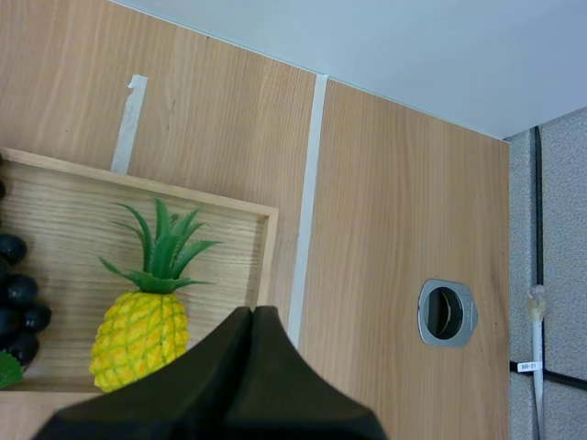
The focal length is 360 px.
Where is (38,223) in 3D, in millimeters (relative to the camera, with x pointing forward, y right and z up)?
(251, -183, 0)

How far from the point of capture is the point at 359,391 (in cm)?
33.3

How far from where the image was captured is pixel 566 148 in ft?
1.273

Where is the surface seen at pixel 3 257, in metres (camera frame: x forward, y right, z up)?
(0.222, -0.185, -0.021)

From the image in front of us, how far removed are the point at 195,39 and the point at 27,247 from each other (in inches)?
8.70

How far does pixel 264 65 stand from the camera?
34.3 centimetres

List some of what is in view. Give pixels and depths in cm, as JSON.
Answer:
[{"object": "pineapple", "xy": [140, 338], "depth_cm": 21.2}]

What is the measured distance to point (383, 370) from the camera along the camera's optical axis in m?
0.345

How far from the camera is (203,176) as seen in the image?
0.307 m

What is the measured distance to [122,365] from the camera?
208 millimetres

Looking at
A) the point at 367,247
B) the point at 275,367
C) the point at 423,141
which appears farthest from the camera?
the point at 423,141

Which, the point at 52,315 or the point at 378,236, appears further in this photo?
the point at 378,236

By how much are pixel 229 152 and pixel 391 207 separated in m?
0.175

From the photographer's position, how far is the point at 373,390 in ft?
1.111

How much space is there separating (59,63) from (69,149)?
0.070m

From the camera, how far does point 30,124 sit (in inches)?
10.43

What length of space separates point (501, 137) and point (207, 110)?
1.194 ft

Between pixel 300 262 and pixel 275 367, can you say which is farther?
pixel 300 262
